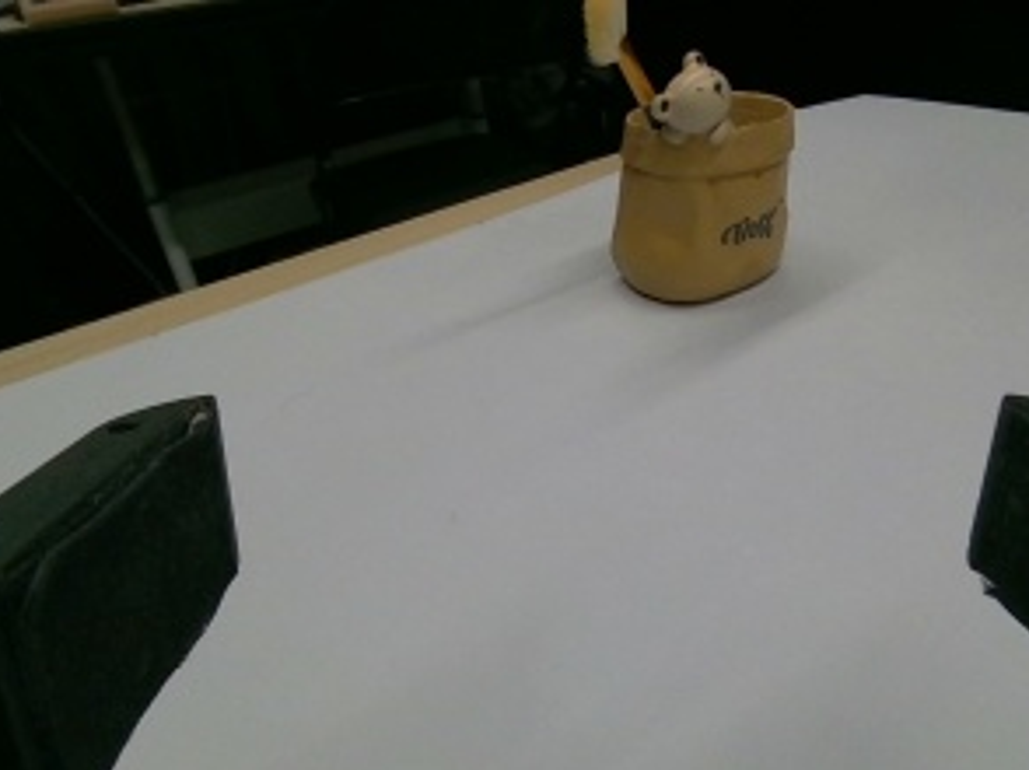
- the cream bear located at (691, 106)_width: 3 cm.
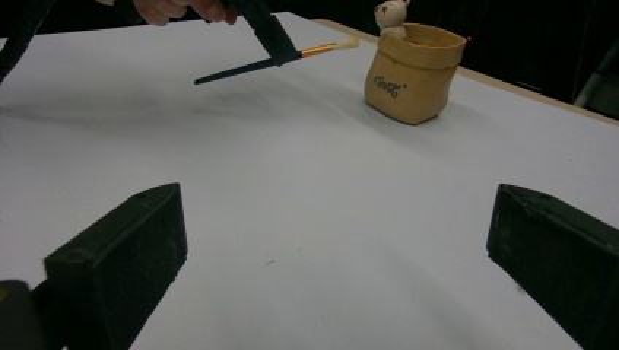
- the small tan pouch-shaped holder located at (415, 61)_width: 7 cm.
